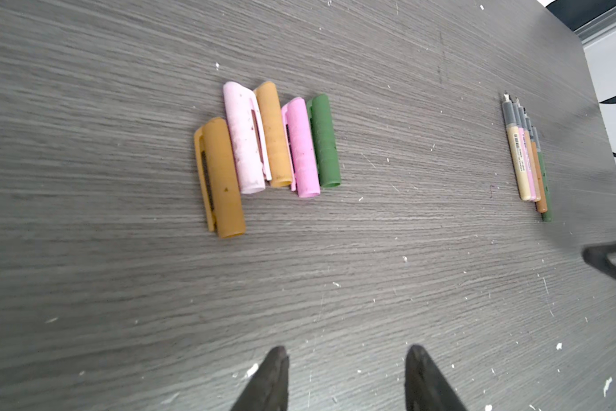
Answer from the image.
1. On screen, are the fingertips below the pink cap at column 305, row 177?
yes
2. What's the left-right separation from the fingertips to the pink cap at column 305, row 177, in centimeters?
left 2.1
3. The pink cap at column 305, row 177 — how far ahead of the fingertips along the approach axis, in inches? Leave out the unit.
4.0
